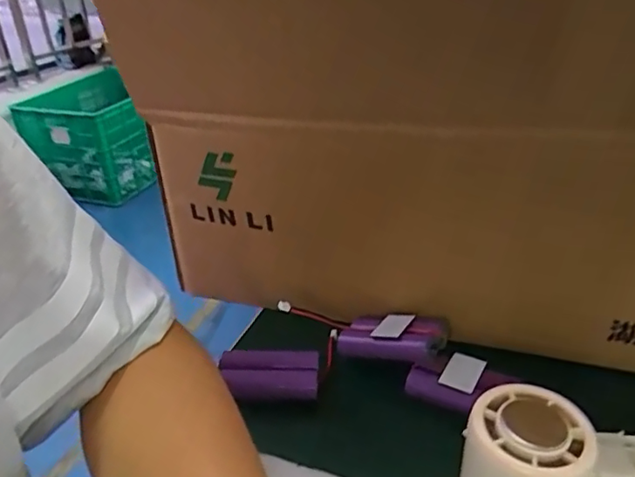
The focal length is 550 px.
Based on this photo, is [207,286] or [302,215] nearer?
[302,215]

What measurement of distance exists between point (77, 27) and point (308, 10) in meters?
2.69

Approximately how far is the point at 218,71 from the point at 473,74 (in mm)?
155

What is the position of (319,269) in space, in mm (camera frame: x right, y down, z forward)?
(2, 22, 385)

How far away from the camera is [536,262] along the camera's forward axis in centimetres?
31.1

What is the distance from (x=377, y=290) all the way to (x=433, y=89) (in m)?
0.14

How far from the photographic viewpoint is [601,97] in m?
0.31

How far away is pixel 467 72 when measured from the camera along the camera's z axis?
264mm

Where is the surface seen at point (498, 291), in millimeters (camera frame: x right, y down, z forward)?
(110, 32, 334)

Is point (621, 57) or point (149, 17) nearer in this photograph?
point (621, 57)

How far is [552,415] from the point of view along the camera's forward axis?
259 millimetres

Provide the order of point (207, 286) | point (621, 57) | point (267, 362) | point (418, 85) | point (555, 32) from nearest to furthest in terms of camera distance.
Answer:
point (555, 32), point (621, 57), point (418, 85), point (267, 362), point (207, 286)

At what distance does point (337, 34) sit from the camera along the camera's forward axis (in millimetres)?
283

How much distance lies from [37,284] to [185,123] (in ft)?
0.52

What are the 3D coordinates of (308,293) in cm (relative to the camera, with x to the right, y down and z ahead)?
(-0.7, 4.1, 40.7)

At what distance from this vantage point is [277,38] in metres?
0.30

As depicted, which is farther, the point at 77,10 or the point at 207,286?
the point at 77,10

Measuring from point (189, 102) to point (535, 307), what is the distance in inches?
10.02

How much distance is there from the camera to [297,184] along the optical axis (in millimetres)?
344

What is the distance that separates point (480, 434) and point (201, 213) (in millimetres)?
241

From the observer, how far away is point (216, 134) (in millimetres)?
352

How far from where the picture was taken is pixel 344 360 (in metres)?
0.36

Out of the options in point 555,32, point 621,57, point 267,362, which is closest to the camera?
point 555,32
